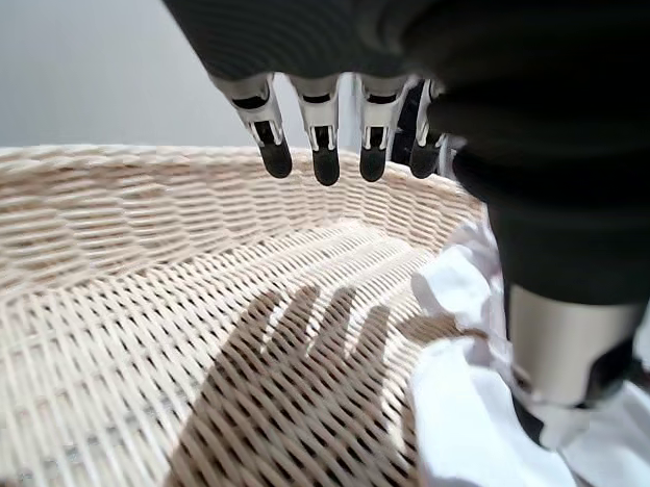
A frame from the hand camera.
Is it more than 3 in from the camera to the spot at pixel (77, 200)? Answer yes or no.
yes
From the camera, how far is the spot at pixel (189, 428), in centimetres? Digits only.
10.3
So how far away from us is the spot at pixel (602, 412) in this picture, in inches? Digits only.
4.9
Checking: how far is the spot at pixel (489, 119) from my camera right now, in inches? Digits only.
2.0
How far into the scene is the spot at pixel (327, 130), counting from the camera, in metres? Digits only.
0.142
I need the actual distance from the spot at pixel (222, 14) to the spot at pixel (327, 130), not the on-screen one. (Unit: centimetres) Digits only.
8.1
